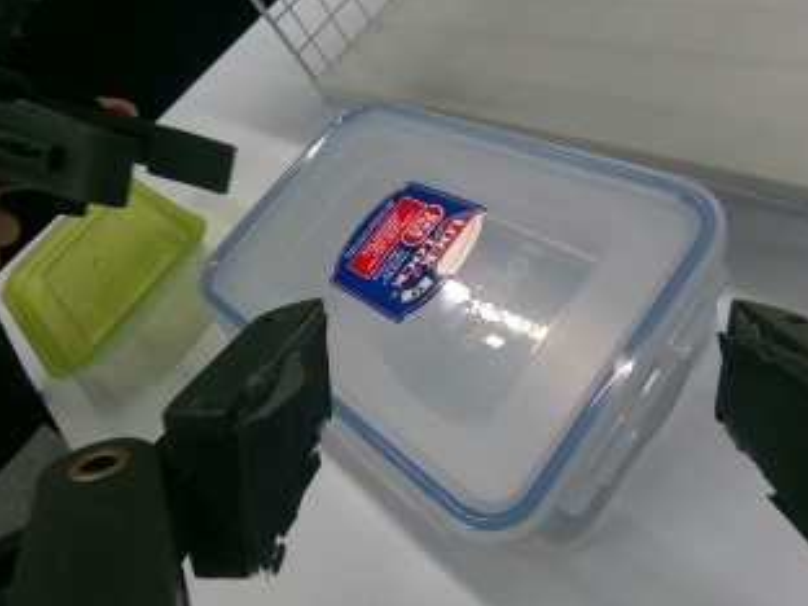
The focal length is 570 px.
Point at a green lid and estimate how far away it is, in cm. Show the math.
Position in the image: (99, 262)
Opposite edges: (30, 341), (160, 197)
Size in the image = √((160 - 30)² + (341 - 197)²) = 194 px
Actual size ≈ 10.6 cm
Depth = focal length · actual size / size in the image = 570 · 10.6 / 194 = 31.1 cm
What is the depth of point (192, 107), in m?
0.504
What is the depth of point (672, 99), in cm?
27.0
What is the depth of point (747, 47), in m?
0.268
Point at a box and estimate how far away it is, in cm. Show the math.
Position in the image: (508, 257)
Opposite edges: (349, 446), (585, 154)
Size in the image = √((585 - 349)² + (446 - 154)²) = 375 px
Actual size ≈ 12.5 cm
Depth = focal length · actual size / size in the image = 570 · 12.5 / 375 = 19.0 cm
